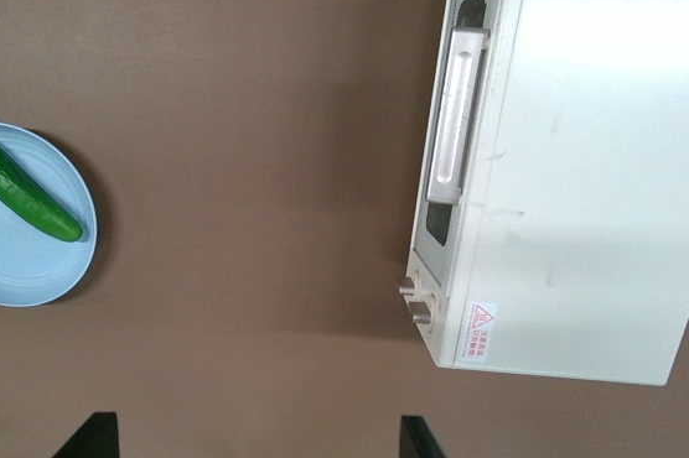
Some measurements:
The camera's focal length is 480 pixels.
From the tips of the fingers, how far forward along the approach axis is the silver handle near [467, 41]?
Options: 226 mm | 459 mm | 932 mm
226 mm
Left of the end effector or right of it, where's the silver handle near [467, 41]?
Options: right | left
right
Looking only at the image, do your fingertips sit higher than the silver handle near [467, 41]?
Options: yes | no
no
